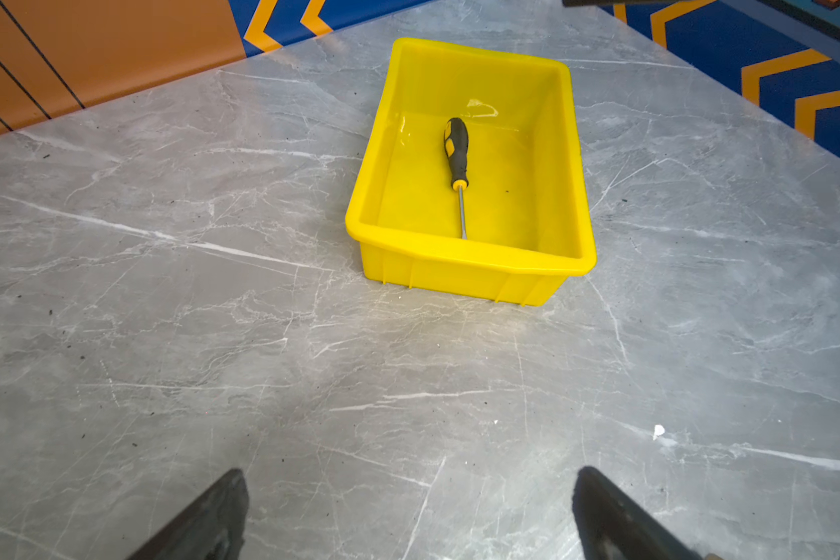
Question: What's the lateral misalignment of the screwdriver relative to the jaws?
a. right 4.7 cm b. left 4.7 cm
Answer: a

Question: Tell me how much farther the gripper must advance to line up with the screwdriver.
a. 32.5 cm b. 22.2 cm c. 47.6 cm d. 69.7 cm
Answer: a

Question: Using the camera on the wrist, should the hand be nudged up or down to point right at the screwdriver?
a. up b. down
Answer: a

